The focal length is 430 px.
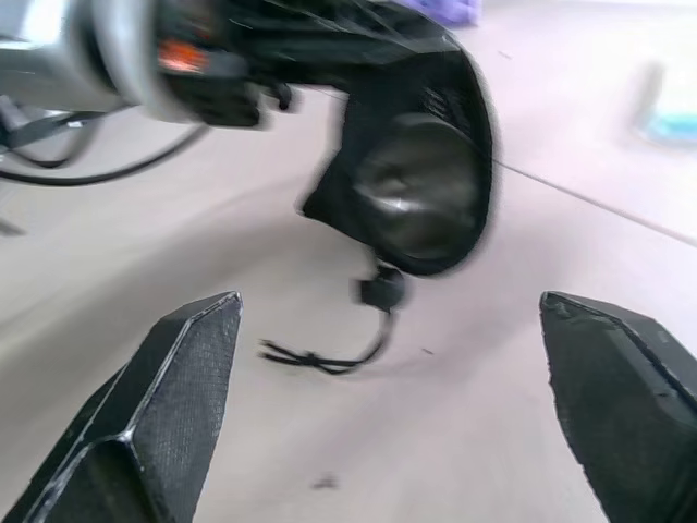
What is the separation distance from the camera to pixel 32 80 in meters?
0.169

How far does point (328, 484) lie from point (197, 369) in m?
0.095

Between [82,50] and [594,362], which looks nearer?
[594,362]

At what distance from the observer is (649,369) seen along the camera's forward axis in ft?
0.213

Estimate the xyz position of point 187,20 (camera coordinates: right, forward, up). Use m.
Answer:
(-0.053, 0.144, 0.082)

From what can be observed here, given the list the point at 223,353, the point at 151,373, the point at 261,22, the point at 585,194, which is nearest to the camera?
the point at 151,373

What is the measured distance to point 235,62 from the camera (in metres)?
0.144

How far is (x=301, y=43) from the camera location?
0.137m

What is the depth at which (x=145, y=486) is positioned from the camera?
59mm

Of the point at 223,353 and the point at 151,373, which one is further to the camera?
the point at 223,353

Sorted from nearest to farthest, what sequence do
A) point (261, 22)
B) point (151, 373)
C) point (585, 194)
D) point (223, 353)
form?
point (151, 373), point (223, 353), point (261, 22), point (585, 194)

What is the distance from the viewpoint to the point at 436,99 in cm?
14.8

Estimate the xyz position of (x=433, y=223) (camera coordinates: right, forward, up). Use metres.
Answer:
(0.034, 0.163, 0.014)

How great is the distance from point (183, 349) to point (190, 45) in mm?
120

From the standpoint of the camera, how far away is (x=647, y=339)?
0.225ft

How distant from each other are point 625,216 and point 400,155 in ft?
0.474

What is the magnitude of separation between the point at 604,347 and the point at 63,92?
0.668 feet

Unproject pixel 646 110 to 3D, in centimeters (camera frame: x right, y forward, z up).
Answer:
(20.5, 28.7, 10.2)

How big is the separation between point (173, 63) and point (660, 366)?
162mm

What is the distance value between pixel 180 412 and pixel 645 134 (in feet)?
1.031

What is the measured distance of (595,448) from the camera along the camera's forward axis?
7.5 centimetres

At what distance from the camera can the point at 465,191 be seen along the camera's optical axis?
0.162 meters
